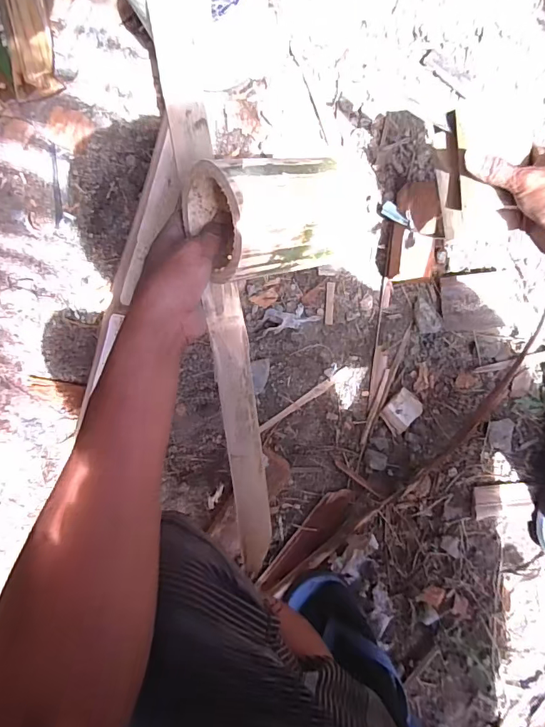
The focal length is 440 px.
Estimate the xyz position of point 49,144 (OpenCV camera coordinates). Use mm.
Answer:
(-319, -315, 607)

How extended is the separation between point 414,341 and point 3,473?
2.010 feet

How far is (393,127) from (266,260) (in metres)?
0.365

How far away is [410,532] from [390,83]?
0.591 m

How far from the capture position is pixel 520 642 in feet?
1.948

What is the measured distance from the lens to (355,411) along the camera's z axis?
0.598 meters

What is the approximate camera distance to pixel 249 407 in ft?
1.394

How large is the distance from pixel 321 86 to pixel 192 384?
43.9 cm

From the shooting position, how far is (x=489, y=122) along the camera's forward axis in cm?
55.1

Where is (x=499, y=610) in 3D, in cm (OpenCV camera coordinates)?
(28.8, 31.1, 59.1)

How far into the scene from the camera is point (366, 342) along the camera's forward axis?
23.03 inches

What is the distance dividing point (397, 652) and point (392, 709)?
0.206 feet

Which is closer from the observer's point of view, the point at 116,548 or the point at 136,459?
the point at 116,548

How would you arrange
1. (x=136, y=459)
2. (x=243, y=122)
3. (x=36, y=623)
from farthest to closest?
(x=243, y=122)
(x=136, y=459)
(x=36, y=623)

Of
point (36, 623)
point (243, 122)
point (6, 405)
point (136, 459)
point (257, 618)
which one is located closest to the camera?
point (36, 623)

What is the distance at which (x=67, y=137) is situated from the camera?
0.584 m

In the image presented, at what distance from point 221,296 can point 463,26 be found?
0.506 metres

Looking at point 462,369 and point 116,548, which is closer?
point 116,548

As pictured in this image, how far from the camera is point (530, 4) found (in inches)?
21.34

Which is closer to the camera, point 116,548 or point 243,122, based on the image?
point 116,548

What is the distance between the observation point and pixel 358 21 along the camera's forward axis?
1.817ft

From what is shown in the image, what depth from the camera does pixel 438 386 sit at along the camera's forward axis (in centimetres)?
58.2

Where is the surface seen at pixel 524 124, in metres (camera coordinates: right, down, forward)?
(0.329, -0.313, 0.550)
